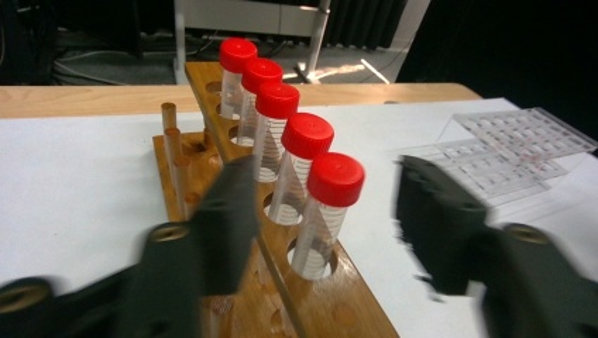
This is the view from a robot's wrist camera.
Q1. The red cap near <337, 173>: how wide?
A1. approx. 18 mm

